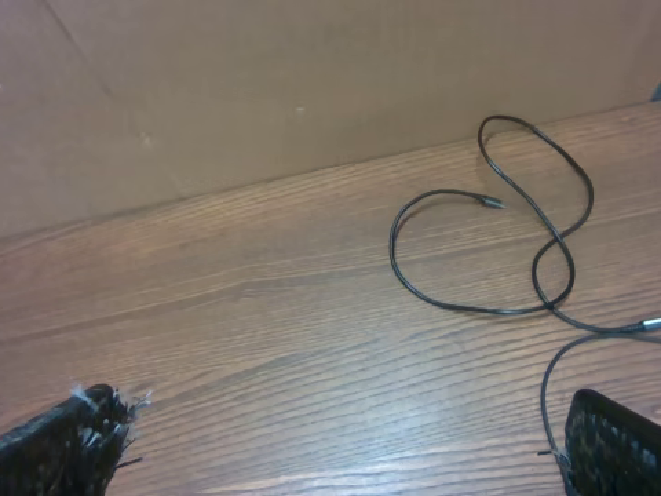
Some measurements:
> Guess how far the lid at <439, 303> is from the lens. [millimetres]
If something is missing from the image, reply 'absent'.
absent
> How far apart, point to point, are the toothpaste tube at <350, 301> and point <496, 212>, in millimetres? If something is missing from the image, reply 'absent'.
absent
> Where in the image do you see a silver-tipped plug, and how far from the camera (in millimetres)? If something is missing from the image, reply 'absent'.
<656, 324>, 443 mm
> Taking depth into account, what's the distance between point <116, 143> and point <475, 285>, in millimetres?
459
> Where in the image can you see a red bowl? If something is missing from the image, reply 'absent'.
absent
> Depth estimate for the brown cardboard wall at <259, 83>, please. [millimetres]
If something is missing from the image, reply 'absent'.
502
> What depth would a depth sensor at the camera report for point <318, 86>, in millimetres?
514
